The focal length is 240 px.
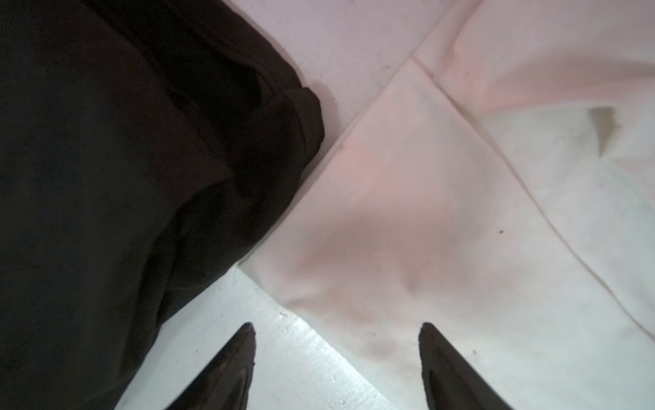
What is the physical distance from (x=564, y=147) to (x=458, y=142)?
0.139ft

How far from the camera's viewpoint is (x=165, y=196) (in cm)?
5.7

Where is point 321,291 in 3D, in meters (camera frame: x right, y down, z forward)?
(-0.002, 0.039, 0.119)

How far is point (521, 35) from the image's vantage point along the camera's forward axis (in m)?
0.092

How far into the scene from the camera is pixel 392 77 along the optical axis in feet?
0.326

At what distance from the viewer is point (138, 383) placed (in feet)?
0.449

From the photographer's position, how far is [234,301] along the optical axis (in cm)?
12.5

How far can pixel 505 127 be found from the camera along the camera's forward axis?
0.097 metres

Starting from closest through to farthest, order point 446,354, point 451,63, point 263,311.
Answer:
point 446,354, point 451,63, point 263,311

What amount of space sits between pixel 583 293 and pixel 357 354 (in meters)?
0.107

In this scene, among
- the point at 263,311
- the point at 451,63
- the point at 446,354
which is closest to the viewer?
the point at 446,354

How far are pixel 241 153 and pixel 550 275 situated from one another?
0.458 feet

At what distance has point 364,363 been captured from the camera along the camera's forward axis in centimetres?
12.4

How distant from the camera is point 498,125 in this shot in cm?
9.7

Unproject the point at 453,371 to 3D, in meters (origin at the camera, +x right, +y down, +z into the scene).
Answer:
(0.035, 0.044, 0.067)

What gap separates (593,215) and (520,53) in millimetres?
71

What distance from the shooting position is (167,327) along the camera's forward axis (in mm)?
130

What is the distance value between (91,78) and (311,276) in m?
0.097

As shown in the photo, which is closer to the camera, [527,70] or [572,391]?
[527,70]

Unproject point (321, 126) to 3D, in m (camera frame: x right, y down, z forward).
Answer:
(-0.002, -0.030, 0.099)

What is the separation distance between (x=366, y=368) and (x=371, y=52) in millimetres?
139

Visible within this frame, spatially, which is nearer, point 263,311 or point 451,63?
point 451,63

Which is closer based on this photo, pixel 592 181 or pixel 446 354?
pixel 446 354
